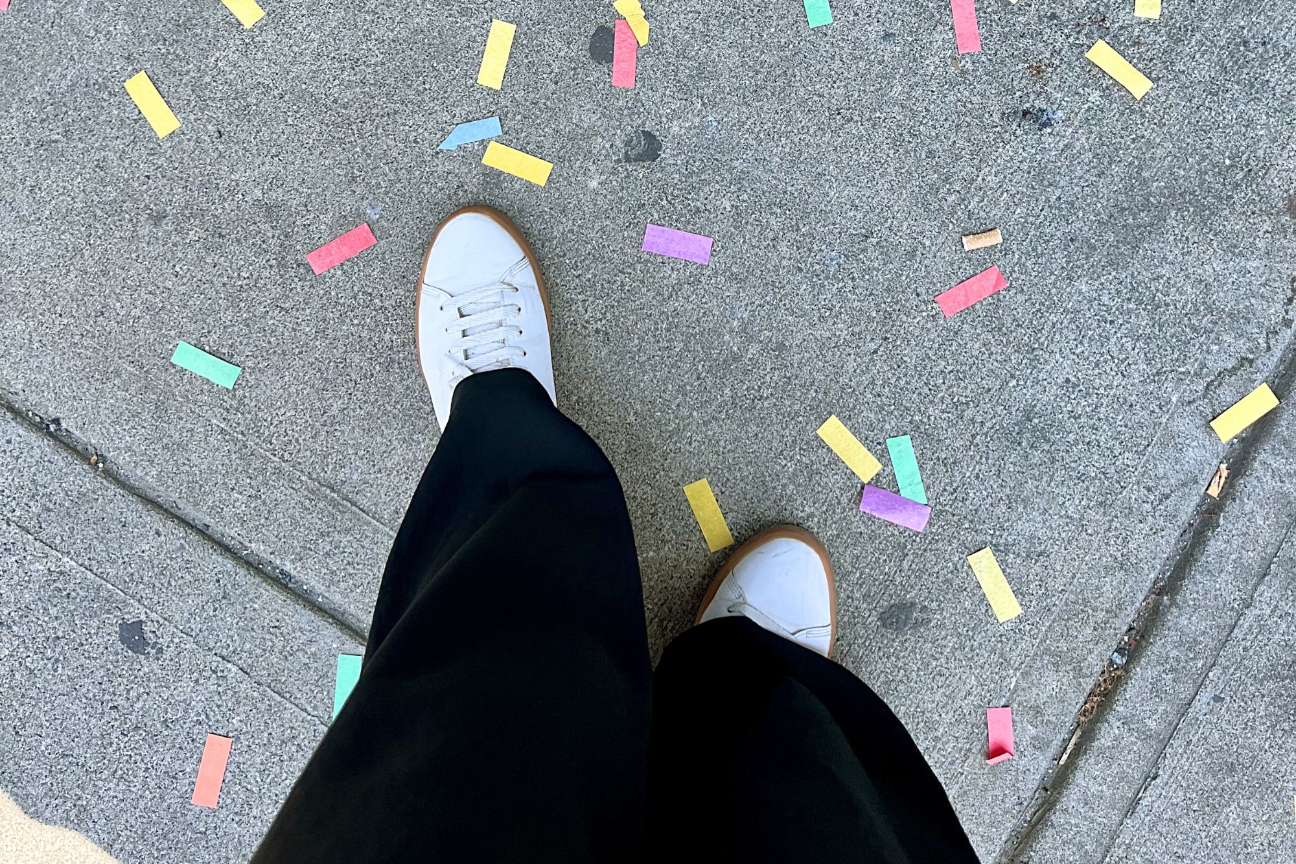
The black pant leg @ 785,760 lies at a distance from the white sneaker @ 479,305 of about 39.6 centimetres.
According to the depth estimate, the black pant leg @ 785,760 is 51.1 centimetres from the camera.
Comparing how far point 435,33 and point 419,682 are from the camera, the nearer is point 419,682.
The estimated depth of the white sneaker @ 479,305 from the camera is 68.4 centimetres.
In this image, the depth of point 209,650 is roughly 68.1 centimetres.
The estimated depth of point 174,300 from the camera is 68.2 centimetres.
